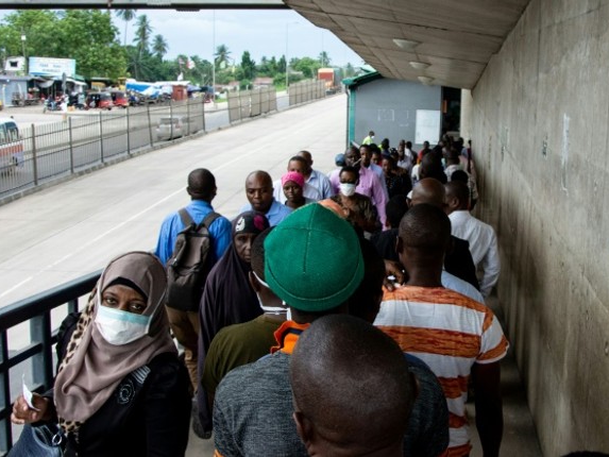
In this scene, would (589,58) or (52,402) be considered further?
(589,58)

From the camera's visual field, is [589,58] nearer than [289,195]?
Yes

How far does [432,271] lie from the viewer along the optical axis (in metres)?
3.23

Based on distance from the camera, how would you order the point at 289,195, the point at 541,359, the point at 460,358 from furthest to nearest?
the point at 289,195 > the point at 541,359 > the point at 460,358

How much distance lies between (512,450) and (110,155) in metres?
30.0

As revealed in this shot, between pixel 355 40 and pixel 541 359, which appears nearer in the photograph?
pixel 541 359

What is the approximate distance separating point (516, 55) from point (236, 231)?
509 cm

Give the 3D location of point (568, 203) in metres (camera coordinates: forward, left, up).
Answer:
(4.60, -1.56, 0.15)

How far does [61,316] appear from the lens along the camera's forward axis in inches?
478

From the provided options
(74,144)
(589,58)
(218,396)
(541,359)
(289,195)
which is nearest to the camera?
(218,396)

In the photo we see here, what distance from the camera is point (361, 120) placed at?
1151 inches

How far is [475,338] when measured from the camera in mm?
2989

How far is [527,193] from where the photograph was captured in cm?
689

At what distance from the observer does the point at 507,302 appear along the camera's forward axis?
8.05 meters

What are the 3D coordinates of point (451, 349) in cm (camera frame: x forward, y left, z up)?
(299, -56, -46)

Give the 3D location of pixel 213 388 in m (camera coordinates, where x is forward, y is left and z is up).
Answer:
(3.18, 0.37, -0.64)

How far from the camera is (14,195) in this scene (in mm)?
24852

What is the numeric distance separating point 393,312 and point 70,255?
16.0m

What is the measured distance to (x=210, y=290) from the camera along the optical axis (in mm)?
4381

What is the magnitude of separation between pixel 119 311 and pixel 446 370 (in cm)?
131

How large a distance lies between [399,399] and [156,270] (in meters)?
1.83

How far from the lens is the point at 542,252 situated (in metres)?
5.65

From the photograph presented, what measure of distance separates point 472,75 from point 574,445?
14.0 metres
